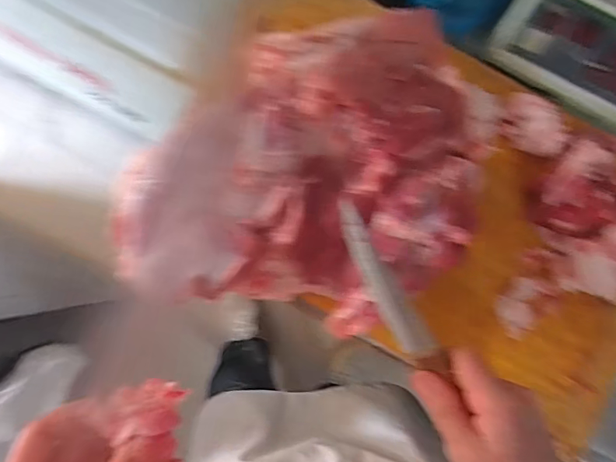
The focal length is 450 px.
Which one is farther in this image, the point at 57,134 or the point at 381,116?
the point at 57,134

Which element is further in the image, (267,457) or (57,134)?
(57,134)

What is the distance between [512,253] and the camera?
21.12 inches

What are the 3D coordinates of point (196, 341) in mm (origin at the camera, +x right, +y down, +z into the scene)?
(-343, 338, 1394)

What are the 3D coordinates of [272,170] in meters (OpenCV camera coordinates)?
(-0.035, -0.060, 0.451)

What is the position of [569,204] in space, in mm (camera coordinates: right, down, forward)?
(289, -29, 504)

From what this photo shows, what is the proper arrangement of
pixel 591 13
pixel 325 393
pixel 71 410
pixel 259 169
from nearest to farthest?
pixel 71 410
pixel 259 169
pixel 591 13
pixel 325 393

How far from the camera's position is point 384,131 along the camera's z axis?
0.469 m

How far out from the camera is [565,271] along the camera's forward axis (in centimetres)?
52.2

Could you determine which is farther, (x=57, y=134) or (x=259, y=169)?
(x=57, y=134)

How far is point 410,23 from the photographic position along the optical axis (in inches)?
20.19

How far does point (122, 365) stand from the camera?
1.269 meters

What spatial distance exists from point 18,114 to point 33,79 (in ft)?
0.688

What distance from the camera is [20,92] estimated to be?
150.5 cm

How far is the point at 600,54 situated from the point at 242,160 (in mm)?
444

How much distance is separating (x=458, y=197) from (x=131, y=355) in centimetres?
111.5

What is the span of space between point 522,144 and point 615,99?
15.6 cm

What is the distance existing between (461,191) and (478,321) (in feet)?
0.541

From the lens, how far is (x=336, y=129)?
1.540 feet

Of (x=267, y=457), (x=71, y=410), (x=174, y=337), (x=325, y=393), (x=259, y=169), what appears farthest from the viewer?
(x=174, y=337)

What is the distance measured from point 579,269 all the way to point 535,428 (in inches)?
9.83

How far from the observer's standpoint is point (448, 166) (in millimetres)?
484

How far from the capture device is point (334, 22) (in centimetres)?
51.3
